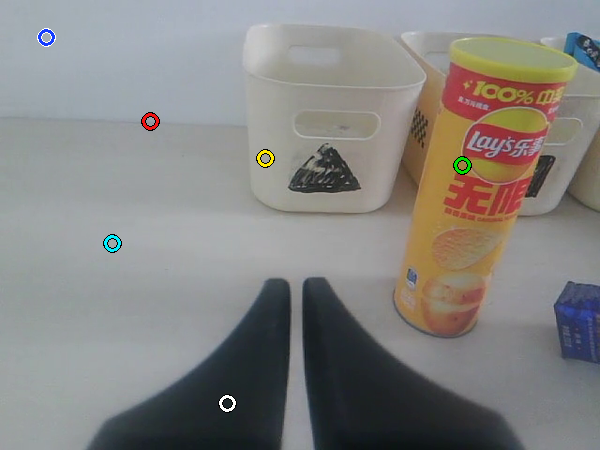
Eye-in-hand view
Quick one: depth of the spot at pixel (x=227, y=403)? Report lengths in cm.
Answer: 6.0cm
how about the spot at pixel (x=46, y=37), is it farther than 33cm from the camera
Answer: Yes
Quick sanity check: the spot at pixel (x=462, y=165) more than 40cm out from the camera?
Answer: No
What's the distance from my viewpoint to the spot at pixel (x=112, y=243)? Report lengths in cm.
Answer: 41.4cm
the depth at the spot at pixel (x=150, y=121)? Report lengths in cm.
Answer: 64.7cm
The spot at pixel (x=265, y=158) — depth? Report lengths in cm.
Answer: 43.4cm
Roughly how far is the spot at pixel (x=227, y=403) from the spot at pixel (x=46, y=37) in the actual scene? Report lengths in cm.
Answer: 64.5cm
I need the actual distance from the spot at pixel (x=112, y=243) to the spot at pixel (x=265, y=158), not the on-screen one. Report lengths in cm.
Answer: 15.7cm
